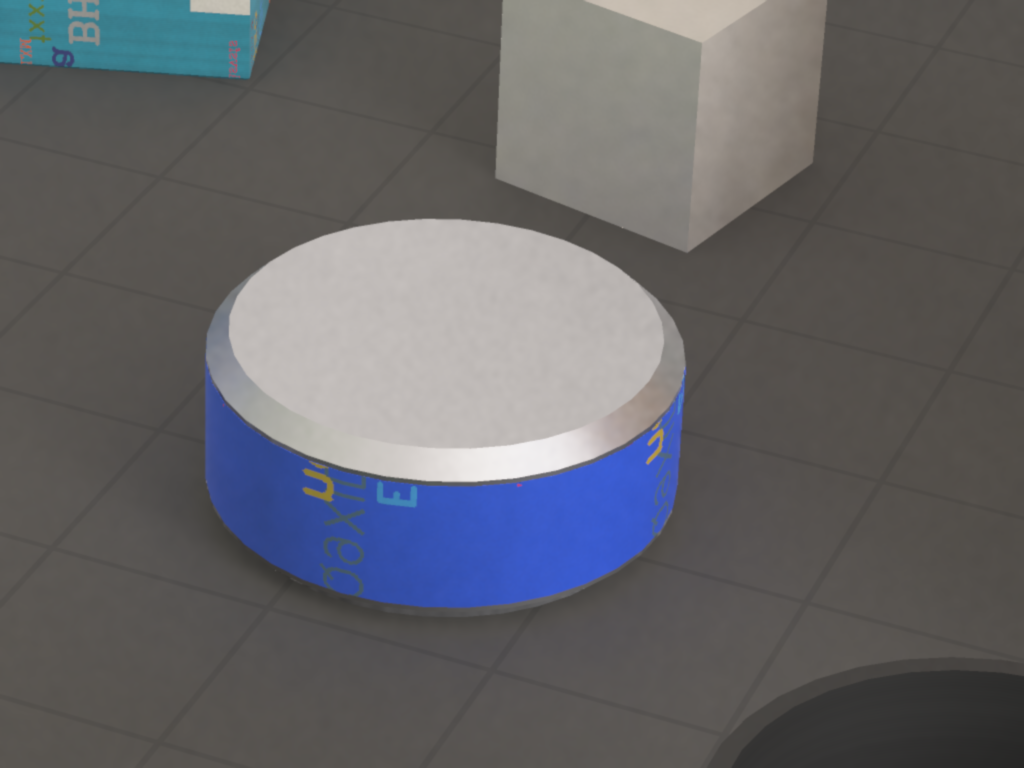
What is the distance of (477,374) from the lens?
71.1 centimetres

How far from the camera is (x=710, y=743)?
0.683 metres

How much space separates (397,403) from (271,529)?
0.032 meters

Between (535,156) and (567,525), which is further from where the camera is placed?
(535,156)

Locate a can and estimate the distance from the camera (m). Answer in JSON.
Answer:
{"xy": [443, 417], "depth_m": 0.699}

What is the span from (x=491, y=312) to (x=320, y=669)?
7.5cm

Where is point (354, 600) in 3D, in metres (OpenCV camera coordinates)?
(-0.027, 0.037, 0.707)

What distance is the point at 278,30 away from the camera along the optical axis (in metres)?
0.892

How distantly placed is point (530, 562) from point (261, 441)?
0.051 m

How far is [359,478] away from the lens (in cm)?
69.3

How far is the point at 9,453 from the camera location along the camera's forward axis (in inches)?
29.45

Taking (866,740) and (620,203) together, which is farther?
(620,203)

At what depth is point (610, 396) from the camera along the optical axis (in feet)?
2.320

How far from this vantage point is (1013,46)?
899 millimetres

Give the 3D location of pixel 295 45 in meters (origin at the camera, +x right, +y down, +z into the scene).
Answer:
(-0.047, -0.073, 0.886)

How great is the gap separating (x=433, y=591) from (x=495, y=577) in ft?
0.036

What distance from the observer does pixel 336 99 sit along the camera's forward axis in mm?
866

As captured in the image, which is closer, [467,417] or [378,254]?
[467,417]
